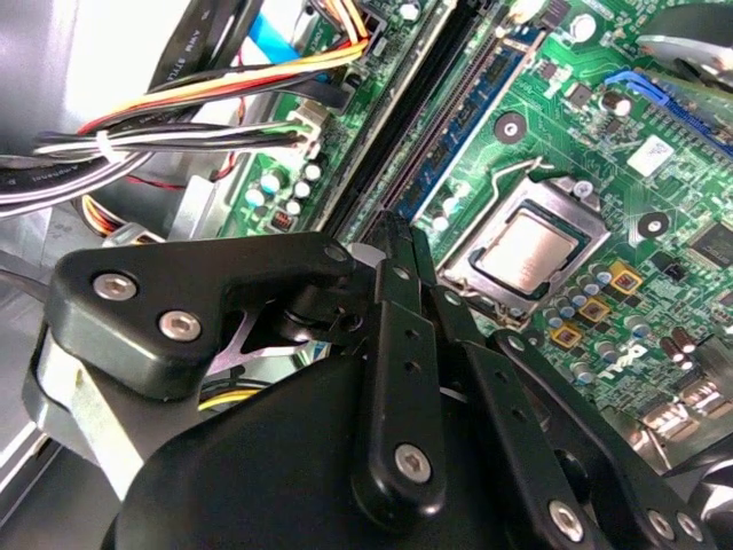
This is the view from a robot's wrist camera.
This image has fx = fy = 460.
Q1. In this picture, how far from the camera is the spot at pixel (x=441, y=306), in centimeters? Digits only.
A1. 12.3

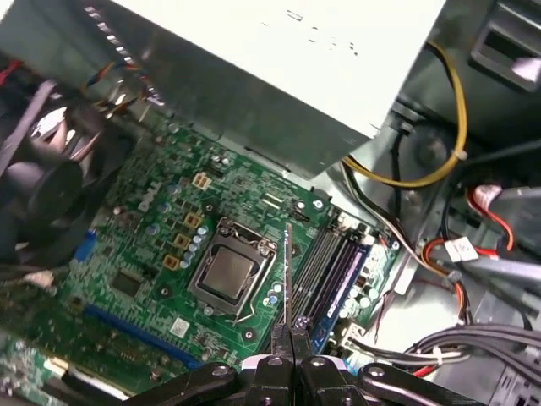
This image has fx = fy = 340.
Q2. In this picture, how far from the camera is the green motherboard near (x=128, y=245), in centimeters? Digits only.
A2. 26.5

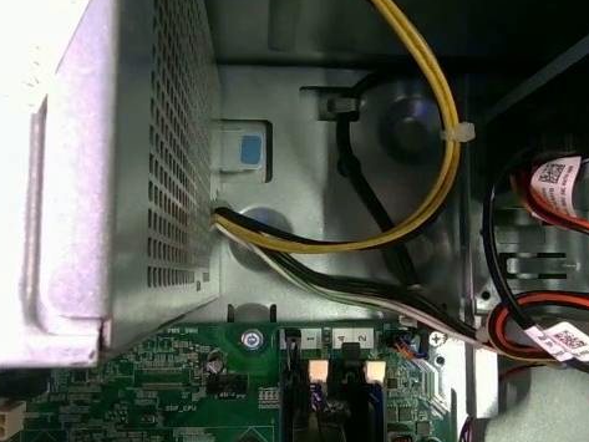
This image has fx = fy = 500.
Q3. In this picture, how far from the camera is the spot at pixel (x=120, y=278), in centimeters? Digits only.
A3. 5.6

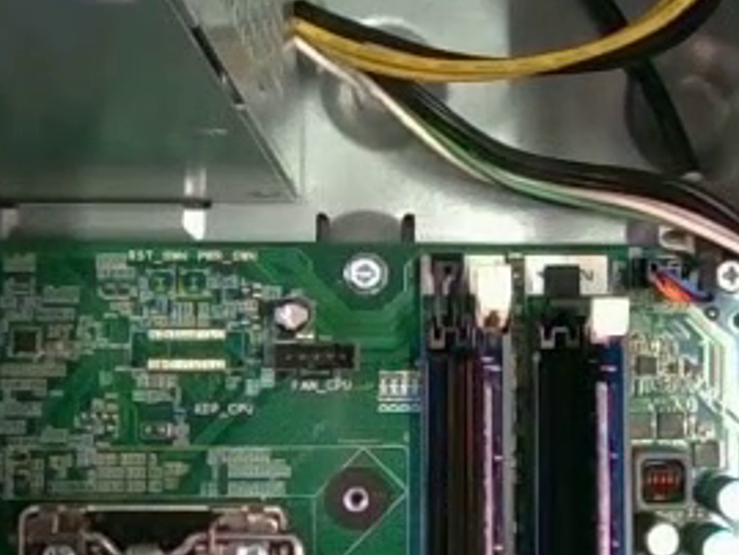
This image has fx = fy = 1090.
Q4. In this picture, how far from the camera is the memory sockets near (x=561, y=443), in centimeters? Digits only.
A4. 20.0

